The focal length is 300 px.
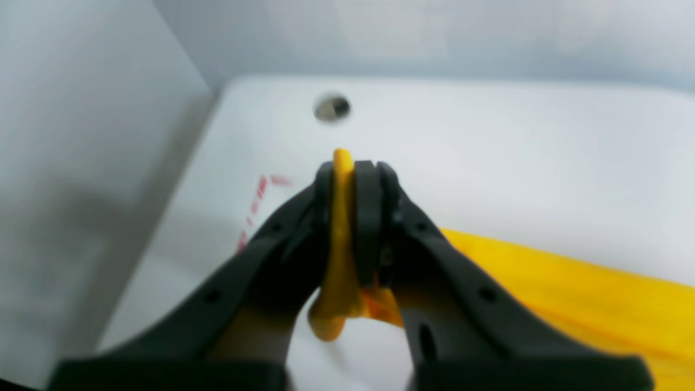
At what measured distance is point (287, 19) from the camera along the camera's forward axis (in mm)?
516

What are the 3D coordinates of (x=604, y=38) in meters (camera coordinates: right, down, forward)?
(0.380, -0.242, 0.439)

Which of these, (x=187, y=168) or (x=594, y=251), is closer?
(x=594, y=251)

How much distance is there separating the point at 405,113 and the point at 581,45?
0.29 m

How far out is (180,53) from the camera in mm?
609

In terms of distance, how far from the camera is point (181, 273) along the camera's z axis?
419 mm

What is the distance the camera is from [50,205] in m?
0.44

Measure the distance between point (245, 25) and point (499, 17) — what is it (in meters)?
0.43

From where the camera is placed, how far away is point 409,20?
477 millimetres

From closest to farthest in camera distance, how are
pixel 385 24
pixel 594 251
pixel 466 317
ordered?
pixel 466 317
pixel 594 251
pixel 385 24

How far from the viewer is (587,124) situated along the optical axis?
17.26 inches

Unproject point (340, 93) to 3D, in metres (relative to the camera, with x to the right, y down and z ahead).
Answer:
(-0.024, -0.201, 0.565)

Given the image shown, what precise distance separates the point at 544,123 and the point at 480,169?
5.21 inches

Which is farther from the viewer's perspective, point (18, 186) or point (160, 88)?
point (160, 88)

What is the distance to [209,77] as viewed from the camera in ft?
2.17

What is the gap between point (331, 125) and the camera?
0.52m

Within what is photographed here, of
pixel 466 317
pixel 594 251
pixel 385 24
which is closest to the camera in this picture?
pixel 466 317

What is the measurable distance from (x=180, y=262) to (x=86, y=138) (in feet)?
0.87

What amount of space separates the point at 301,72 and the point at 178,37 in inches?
10.02

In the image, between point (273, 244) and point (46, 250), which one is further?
point (46, 250)

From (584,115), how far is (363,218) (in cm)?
51.7

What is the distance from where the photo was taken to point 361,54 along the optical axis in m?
0.54

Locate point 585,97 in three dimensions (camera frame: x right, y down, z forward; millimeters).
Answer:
(369, -161, 465)
